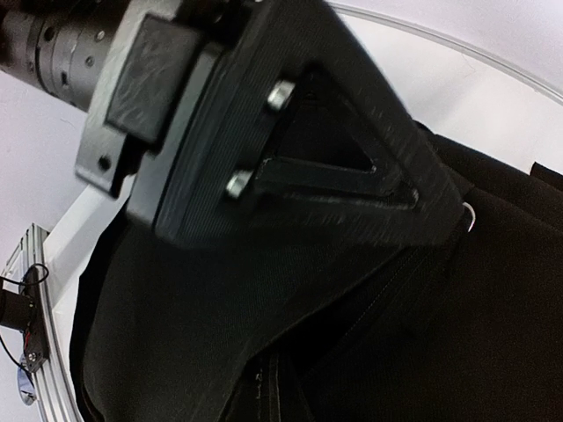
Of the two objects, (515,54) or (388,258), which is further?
(515,54)

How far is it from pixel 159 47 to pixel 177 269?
14.7cm

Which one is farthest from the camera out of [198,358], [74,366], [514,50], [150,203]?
[514,50]

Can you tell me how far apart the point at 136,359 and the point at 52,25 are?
7.24 inches

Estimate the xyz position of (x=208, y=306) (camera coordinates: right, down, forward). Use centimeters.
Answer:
(-3.6, 5.1, 15.5)

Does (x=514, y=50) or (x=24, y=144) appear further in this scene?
(x=24, y=144)

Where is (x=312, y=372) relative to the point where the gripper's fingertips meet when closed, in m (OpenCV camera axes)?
(0.013, 0.012, 0.014)

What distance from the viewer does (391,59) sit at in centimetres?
34.6

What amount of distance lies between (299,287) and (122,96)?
105 mm

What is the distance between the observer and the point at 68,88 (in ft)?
0.28

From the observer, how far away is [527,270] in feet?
0.31

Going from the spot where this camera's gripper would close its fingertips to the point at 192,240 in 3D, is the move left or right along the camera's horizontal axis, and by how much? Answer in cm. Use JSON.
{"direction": "left", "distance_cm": 2.2}

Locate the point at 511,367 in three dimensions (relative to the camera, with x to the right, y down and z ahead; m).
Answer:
(0.090, 0.060, 0.081)

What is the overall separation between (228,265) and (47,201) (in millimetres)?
537

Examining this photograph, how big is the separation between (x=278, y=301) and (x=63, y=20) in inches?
5.75

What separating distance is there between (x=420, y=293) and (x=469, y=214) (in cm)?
4.2

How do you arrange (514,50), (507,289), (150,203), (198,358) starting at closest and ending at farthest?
(150,203), (507,289), (198,358), (514,50)

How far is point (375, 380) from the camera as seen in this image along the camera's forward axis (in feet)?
0.33

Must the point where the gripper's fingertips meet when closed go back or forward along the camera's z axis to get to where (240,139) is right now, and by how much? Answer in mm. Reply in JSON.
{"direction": "back", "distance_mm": 29}

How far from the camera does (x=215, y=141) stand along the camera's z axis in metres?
0.06

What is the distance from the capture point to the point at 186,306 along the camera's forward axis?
163 millimetres

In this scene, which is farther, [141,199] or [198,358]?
[198,358]

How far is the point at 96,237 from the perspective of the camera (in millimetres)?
421

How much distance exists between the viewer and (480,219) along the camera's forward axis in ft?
0.38

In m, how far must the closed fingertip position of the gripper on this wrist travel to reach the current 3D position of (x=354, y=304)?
0.04

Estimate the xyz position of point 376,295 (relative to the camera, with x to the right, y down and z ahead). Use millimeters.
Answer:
(41, 35, 116)

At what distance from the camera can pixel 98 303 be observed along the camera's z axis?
0.21 metres
